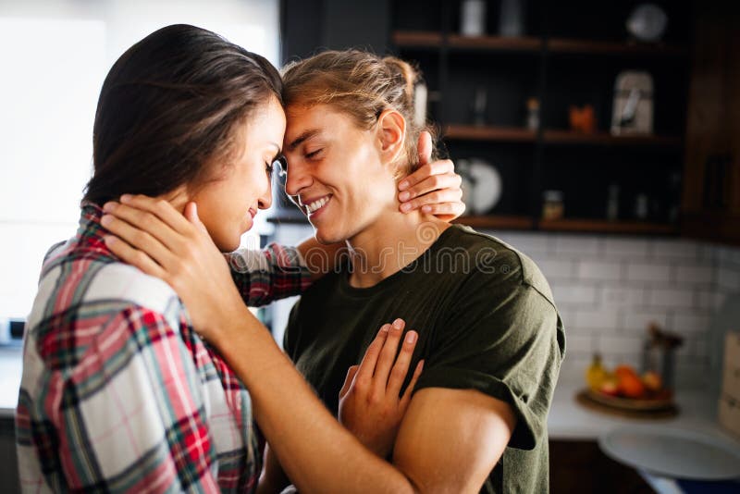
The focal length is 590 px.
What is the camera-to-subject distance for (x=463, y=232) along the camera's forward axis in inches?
50.3

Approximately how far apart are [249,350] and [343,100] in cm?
62

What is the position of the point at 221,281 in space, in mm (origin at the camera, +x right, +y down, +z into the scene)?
(-247, 58, 984)

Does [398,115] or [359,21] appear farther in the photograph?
[359,21]

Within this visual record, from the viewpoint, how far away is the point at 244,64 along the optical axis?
42.5 inches

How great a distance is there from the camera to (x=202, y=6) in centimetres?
291

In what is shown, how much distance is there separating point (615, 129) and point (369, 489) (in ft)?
8.28

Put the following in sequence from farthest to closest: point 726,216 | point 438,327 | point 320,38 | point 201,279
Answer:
point 320,38, point 726,216, point 438,327, point 201,279

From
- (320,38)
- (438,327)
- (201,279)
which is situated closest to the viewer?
(201,279)

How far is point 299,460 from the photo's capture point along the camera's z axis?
0.96 m

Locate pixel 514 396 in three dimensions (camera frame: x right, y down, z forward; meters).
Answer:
(0.23, 0.24, 0.96)

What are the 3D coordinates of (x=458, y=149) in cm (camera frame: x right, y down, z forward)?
(47, -52, 313)

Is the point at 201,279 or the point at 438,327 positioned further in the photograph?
the point at 438,327

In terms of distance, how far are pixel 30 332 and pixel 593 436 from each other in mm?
2312

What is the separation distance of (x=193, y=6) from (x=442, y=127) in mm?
1365

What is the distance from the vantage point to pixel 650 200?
9.90 ft

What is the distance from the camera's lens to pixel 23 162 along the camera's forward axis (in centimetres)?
284

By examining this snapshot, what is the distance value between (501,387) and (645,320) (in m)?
2.52

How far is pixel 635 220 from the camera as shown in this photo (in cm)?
301

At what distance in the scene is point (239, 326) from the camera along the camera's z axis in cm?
99

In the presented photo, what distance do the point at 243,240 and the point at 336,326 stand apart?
44cm

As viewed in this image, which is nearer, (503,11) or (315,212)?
(315,212)

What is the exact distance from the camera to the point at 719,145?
2535 mm
